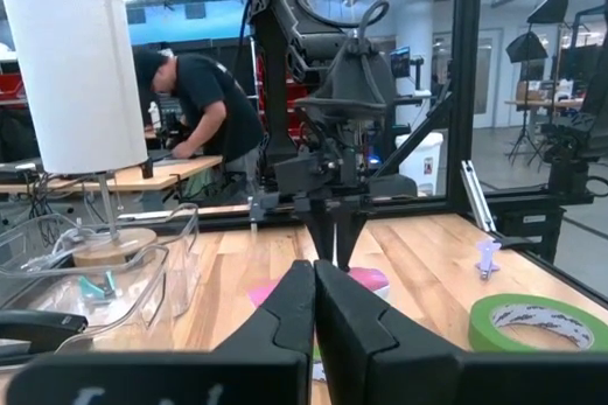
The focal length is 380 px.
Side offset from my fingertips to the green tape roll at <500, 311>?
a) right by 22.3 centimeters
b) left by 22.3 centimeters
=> a
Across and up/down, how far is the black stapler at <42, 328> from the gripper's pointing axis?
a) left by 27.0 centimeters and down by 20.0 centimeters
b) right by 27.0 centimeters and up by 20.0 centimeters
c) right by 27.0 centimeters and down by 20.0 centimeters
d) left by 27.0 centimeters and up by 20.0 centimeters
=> a
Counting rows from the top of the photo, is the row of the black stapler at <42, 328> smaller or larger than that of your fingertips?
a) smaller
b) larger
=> b
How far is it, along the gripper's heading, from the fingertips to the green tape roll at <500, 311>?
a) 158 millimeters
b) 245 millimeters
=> b
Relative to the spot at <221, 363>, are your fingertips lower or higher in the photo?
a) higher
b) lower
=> a
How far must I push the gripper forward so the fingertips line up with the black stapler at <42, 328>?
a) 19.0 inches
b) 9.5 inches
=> b
